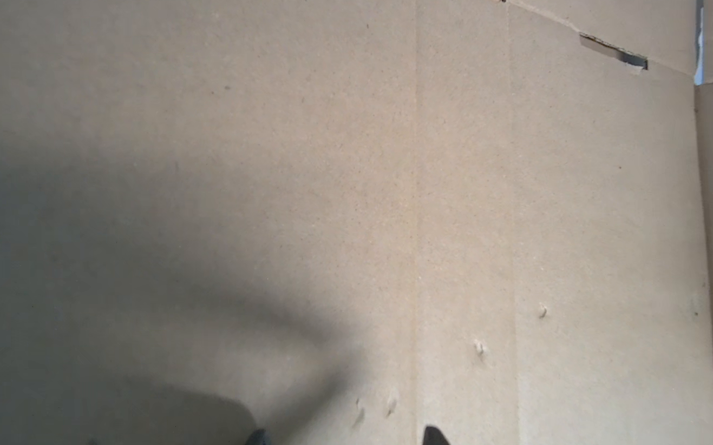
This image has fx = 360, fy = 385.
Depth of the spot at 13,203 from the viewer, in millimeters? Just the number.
78
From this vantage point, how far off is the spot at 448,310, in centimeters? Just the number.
13.3
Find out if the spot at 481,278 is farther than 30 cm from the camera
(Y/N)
N
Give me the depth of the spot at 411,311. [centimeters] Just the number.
12.5
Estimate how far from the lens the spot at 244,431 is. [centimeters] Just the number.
9.4
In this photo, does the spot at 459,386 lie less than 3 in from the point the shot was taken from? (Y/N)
N
